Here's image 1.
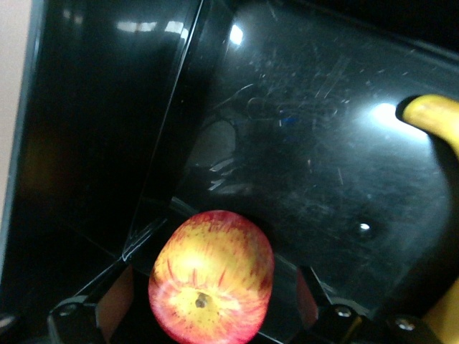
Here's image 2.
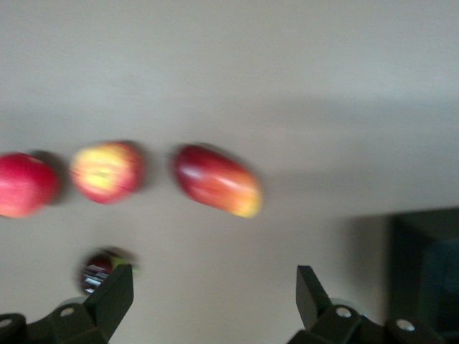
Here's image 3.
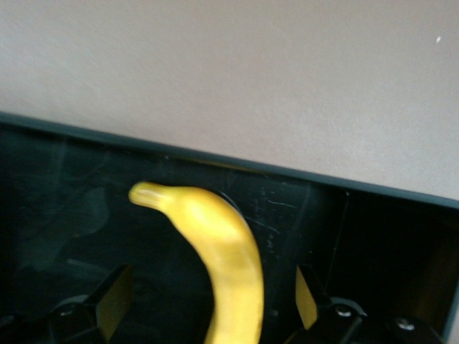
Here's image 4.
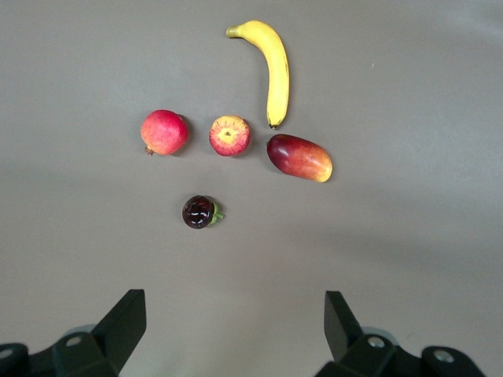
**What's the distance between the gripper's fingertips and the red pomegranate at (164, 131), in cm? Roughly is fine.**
41

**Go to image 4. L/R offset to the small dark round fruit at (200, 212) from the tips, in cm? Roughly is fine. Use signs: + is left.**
+9

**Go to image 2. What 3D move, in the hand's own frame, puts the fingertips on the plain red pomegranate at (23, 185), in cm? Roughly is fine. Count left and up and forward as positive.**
(+23, +4, +16)

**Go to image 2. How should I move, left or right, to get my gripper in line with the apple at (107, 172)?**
left

